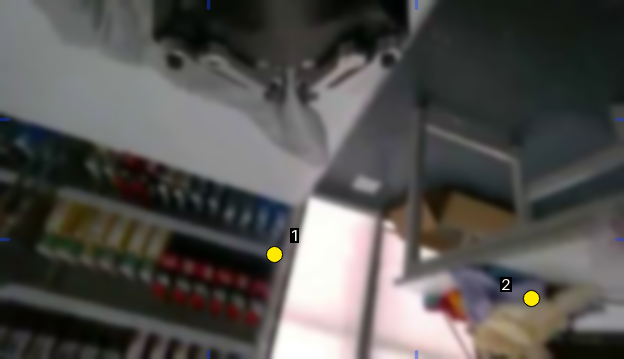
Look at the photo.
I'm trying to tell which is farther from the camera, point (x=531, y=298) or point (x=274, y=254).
Point (x=274, y=254)
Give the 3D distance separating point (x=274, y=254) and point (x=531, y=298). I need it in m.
0.875 metres
